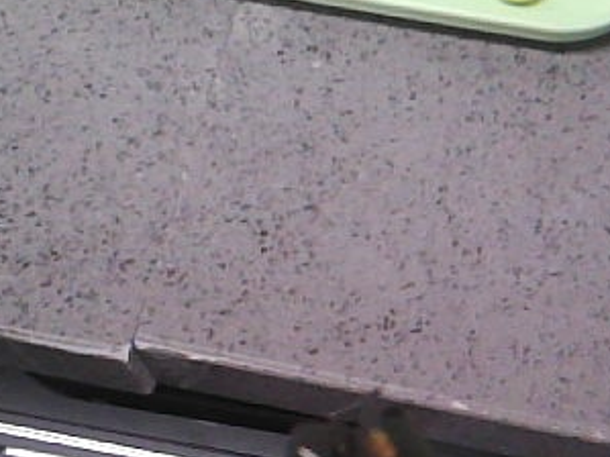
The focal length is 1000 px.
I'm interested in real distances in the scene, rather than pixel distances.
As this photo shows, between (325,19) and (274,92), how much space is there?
33 mm

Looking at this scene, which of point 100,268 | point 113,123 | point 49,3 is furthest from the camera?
point 49,3

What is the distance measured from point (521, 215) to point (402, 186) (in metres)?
0.04

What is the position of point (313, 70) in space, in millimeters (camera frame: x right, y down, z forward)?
(3, -52, 331)

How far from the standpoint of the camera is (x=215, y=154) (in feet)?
1.05

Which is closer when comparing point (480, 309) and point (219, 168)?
point (480, 309)

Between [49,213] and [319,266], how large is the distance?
8.5cm

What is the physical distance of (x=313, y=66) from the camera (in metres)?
0.33

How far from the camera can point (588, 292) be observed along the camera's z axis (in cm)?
29.4

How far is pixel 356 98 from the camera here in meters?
0.33

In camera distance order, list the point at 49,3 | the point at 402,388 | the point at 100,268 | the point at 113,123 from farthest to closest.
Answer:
the point at 49,3 > the point at 113,123 > the point at 100,268 > the point at 402,388

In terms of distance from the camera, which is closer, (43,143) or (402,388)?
(402,388)

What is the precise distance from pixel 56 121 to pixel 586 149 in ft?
0.56

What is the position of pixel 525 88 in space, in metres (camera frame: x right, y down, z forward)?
(0.072, -0.045, 0.324)

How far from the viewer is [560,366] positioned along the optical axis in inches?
11.23

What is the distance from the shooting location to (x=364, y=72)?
0.33 m

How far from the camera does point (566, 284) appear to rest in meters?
0.29

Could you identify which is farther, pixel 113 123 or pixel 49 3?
pixel 49 3

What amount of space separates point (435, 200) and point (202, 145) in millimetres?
76

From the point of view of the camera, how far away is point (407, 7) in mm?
324

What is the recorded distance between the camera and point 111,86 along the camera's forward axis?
33.2 cm

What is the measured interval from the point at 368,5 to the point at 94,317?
0.13 metres

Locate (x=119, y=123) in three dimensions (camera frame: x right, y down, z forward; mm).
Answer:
(-60, -34, 326)
